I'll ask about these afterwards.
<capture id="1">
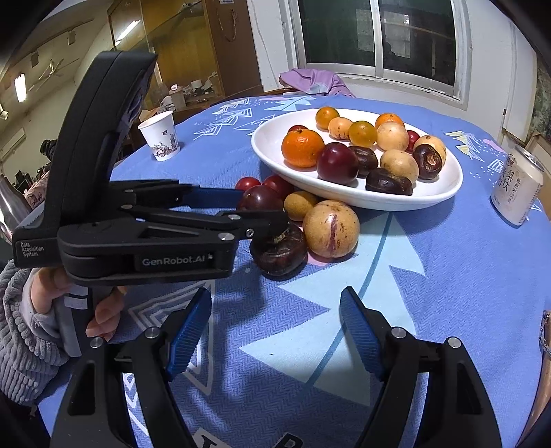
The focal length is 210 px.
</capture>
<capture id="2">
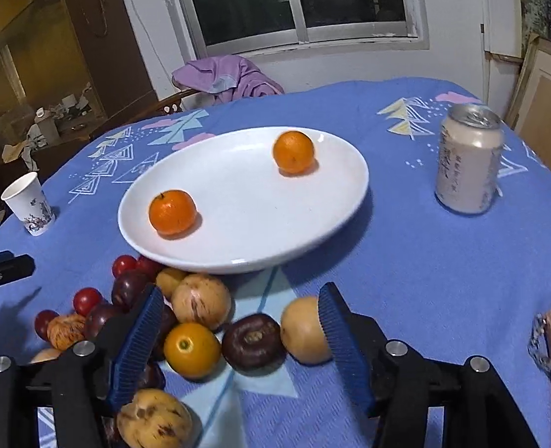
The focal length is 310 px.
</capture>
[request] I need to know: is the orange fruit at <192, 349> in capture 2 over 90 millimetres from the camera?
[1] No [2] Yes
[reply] [2]
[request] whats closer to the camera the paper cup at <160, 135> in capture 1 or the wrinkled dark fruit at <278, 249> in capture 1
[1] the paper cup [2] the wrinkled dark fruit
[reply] [2]
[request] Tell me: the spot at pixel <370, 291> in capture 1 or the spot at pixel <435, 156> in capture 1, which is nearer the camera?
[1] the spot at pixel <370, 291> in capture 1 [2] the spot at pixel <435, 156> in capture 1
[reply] [1]
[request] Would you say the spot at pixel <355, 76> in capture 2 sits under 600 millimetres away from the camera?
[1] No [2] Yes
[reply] [1]
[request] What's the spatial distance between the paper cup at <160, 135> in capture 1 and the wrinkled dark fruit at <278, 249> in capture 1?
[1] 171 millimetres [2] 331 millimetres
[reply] [2]
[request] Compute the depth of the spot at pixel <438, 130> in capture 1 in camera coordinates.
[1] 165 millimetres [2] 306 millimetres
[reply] [2]
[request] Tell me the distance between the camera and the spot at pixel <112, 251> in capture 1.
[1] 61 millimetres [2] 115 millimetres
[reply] [1]
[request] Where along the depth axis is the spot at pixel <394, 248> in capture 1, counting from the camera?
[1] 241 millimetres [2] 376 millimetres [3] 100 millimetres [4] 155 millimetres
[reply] [4]
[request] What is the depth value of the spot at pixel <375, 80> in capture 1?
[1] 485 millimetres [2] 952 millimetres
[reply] [2]
